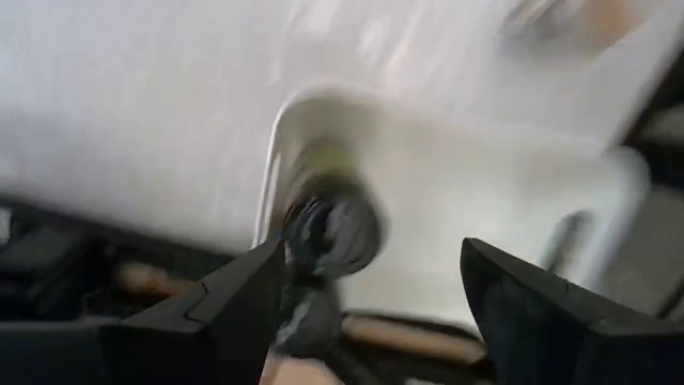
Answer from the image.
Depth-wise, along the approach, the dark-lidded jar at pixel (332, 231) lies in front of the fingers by 8.3cm.
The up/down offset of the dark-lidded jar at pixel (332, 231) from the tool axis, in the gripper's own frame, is 3.2cm down.
